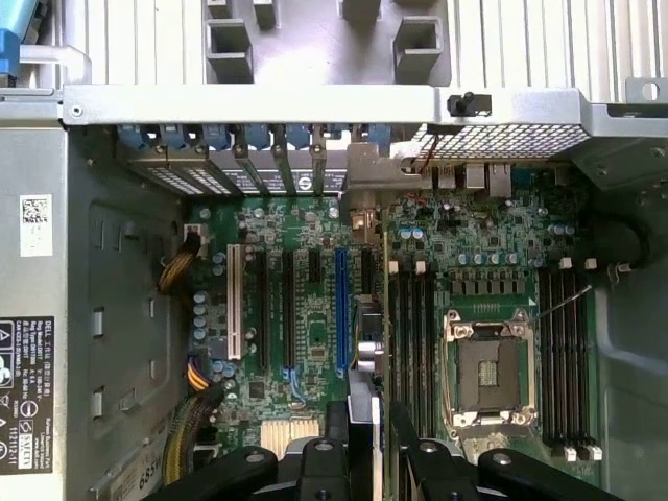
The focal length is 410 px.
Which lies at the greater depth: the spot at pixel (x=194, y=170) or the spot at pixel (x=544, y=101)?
It's the spot at pixel (x=194, y=170).

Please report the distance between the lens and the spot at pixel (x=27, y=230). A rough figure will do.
Somewhere near 17 cm.

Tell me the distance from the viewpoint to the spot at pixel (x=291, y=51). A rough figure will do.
35 cm, roughly.

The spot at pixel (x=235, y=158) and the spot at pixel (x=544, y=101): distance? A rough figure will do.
Roughly 15 cm.

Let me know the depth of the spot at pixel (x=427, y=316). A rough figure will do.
Its depth is about 32 cm.

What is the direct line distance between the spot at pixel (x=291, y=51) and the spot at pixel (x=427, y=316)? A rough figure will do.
Somewhere around 25 cm.

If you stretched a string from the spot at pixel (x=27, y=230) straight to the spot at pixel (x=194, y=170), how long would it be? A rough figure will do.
Around 9 cm, point to point.

